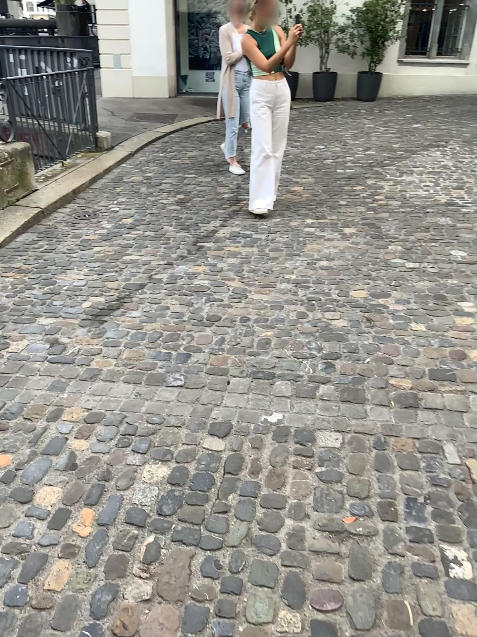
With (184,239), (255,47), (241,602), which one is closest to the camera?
(241,602)

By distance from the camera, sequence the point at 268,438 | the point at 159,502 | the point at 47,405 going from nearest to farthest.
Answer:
the point at 159,502
the point at 268,438
the point at 47,405

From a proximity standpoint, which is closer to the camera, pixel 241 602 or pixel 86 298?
pixel 241 602

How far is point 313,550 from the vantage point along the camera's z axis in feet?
5.57

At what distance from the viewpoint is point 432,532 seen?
5.72 feet

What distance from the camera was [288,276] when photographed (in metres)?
3.59

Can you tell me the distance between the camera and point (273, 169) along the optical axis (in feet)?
15.5

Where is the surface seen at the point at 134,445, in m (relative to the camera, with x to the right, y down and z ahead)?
(-0.42, 0.55, 2.16)

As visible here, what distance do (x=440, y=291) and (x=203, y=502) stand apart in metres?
2.14

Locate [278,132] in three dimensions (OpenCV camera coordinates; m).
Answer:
(0.36, -1.58, 4.66)

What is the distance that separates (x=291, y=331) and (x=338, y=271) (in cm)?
89

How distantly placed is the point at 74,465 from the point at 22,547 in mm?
388

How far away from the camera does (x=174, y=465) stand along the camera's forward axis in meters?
2.06

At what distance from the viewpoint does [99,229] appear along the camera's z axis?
455 centimetres

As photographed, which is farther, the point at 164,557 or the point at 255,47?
the point at 255,47

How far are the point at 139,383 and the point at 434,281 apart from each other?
2040 mm

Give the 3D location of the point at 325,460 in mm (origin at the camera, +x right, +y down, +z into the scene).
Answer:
(343, 579, 2062)

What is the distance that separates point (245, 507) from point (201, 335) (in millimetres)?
1219

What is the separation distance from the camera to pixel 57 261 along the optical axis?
3.97 m

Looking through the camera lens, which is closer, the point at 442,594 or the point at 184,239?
the point at 442,594

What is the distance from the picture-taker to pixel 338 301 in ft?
10.6

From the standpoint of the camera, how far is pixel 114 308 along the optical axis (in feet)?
10.7

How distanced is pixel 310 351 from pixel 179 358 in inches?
27.0
